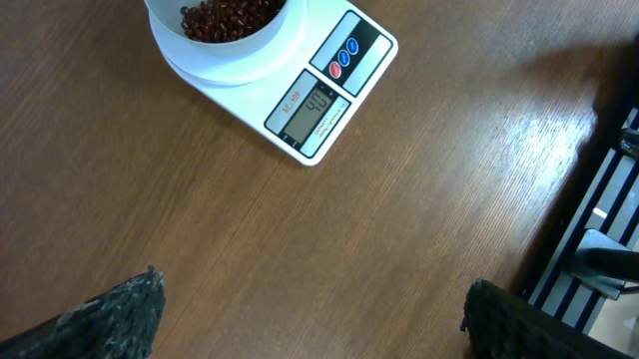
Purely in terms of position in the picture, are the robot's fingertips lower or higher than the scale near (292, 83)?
lower
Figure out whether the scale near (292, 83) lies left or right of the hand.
left
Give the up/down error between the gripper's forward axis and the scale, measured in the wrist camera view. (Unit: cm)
up by 2.0 cm
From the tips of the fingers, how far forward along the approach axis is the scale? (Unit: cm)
24.1 cm
